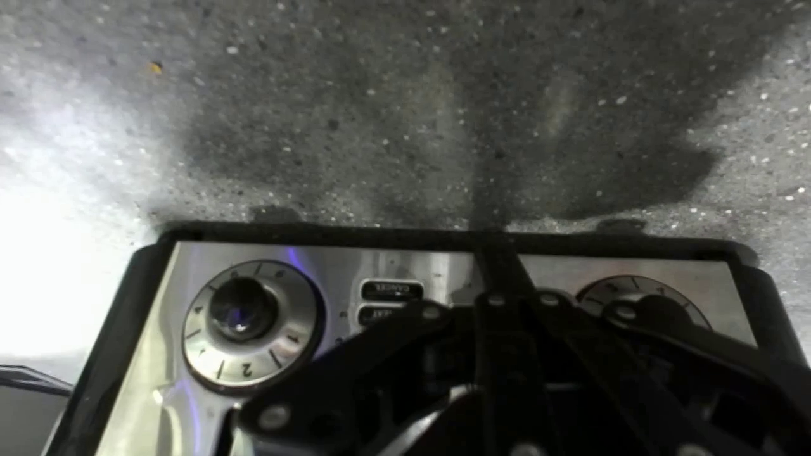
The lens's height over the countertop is 108 mm.
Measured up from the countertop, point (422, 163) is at 0 mm.
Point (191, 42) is 0 mm above the countertop.
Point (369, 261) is 19 mm above the countertop.
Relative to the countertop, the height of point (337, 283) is 30 mm.
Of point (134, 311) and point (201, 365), point (201, 365) is higher.
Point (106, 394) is 75 mm above the countertop.
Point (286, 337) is 55 mm above the countertop.
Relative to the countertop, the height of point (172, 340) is 55 mm.
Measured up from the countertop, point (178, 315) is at 46 mm.
